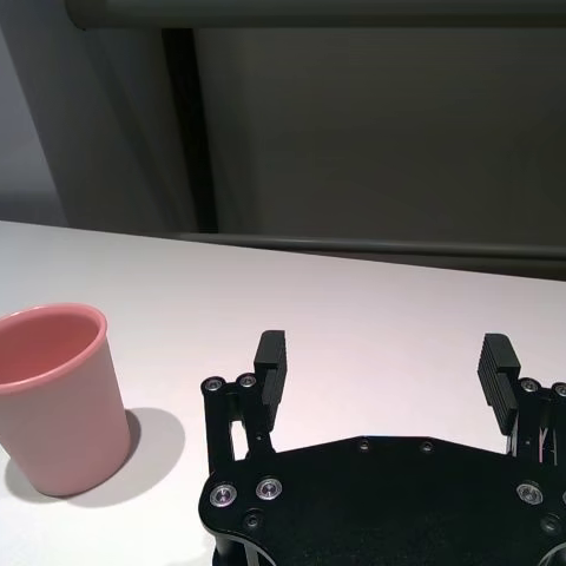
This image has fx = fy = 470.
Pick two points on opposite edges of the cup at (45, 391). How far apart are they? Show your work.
Actual span ≈ 10.1 cm
Endpoints: (28, 310), (68, 495)
Apparent span = √((68 - 28)² + (495 - 310)²) = 189 px
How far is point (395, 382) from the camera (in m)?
0.319
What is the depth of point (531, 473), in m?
0.109
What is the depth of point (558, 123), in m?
0.828
